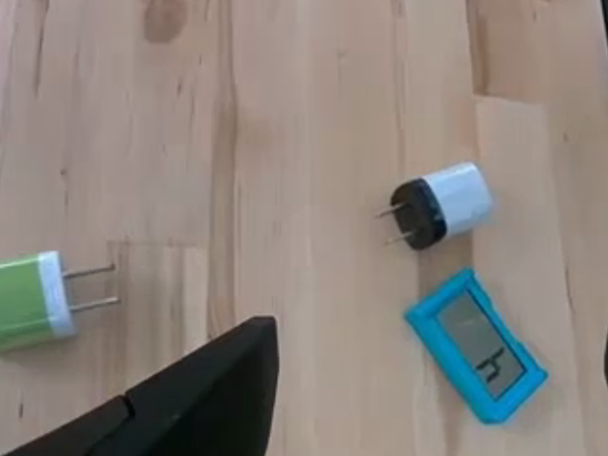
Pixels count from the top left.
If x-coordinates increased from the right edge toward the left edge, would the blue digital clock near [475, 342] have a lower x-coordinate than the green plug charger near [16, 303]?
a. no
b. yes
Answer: b.
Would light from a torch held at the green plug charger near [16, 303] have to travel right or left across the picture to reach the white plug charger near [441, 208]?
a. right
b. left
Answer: a.
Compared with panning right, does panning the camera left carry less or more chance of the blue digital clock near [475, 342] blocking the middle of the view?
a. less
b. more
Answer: a.
